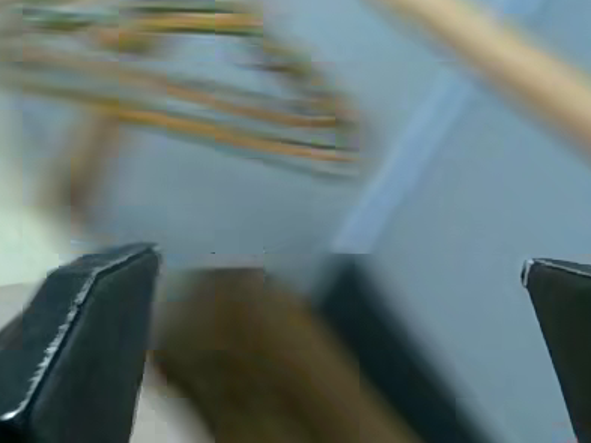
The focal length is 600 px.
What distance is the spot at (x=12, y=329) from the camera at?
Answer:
Approximately 6.8 centimeters
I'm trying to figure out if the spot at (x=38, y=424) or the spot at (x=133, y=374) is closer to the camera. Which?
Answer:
The spot at (x=38, y=424)
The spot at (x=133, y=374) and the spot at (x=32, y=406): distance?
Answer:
Approximately 2.8 centimeters
